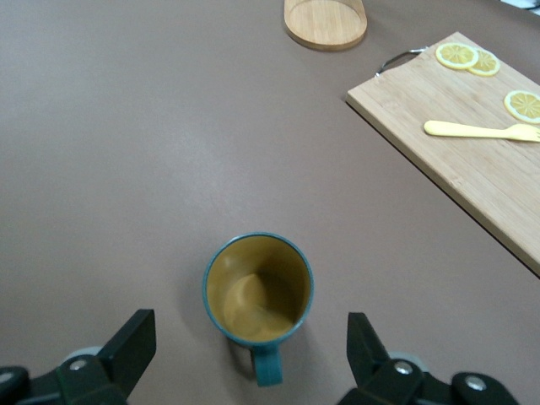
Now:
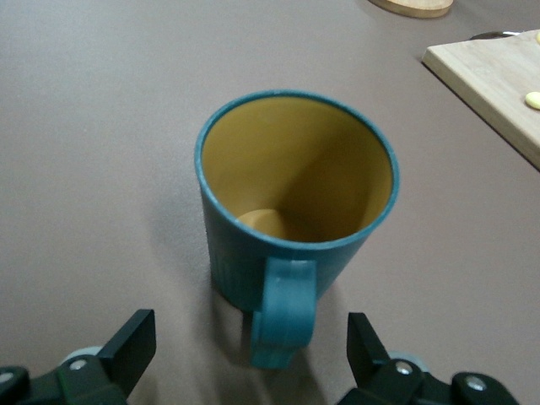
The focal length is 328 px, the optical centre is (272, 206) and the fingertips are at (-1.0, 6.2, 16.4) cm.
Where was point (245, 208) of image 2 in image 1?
[234, 281]
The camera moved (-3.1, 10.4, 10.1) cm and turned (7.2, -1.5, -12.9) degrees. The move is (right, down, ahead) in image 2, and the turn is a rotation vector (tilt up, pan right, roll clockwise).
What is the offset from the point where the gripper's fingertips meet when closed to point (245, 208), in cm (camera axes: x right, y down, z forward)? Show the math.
Match in image 1: (234, 281)
Lens distortion: small
Without the rotation = (234, 281) rotated by (-7.2, 1.5, 12.9) degrees = (220, 315)
Shift in y = 315 − 208 = 107 px
Pixels from centre = 315 − 206 = 109 px
Depth = (focal length × move down − pixels from centre × move ahead) ÷ shift = (328 × 10.4 − 109 × 10.1) ÷ 107 = (3411.2 − 1100.9) ÷ 107 = 2310.3 ÷ 107 = 21.6 cm
Right of the camera = (x − centre x) × depth ÷ focal length = (245 − 272) × 21.6 ÷ 328 = -1.8 cm
Down from the camera = (y − centre y) × depth ÷ focal length = (208 − 206) × 21.6 ÷ 328 = 0.1 cm
Offset = (right, down, depth) − fingertips = (-1.8, 0.1, 21.6) − (-1.0, 6.2, 16.4) = (-0.8, -6.1, 5.2) cm
Between the fingers? no
